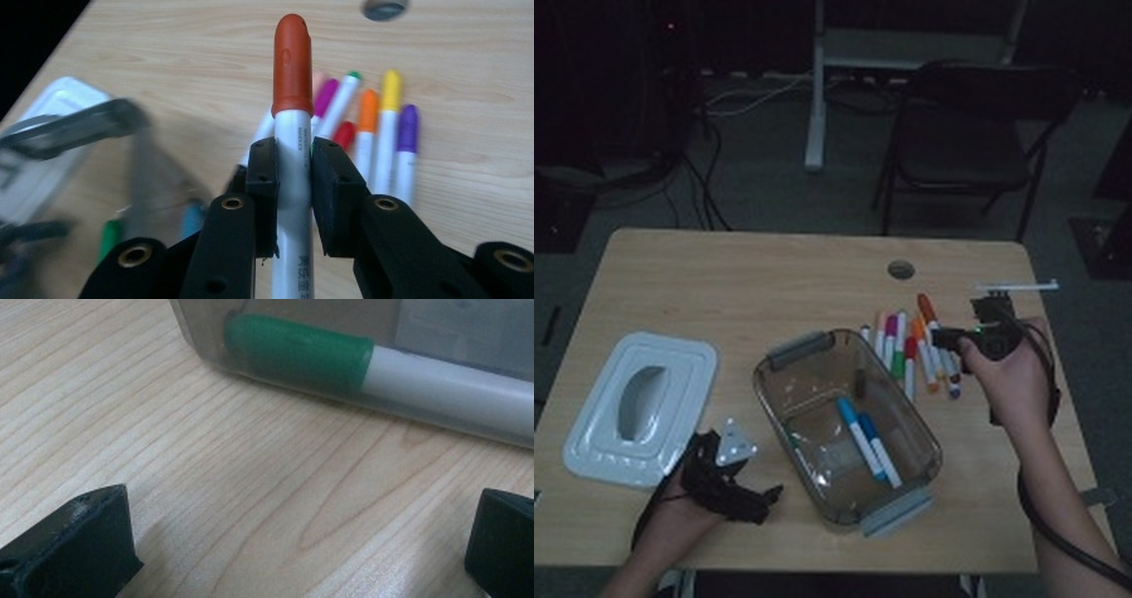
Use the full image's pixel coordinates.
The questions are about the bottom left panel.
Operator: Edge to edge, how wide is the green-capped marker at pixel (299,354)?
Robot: 1.8 centimetres
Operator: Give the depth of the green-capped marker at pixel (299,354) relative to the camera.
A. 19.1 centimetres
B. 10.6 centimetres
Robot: B
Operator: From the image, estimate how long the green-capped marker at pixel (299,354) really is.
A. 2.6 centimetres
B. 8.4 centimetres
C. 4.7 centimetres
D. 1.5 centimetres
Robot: C
